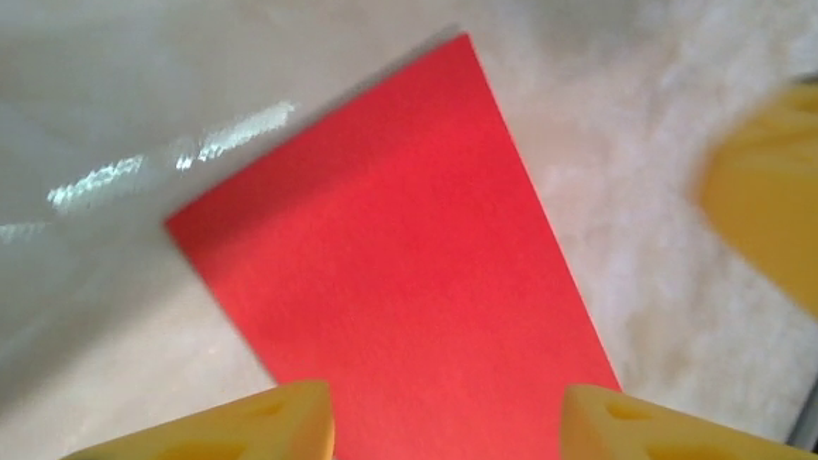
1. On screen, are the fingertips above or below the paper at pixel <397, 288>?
below
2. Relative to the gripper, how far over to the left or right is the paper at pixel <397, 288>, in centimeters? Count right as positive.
-1.3
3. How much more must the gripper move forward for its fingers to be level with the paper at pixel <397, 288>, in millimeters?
55
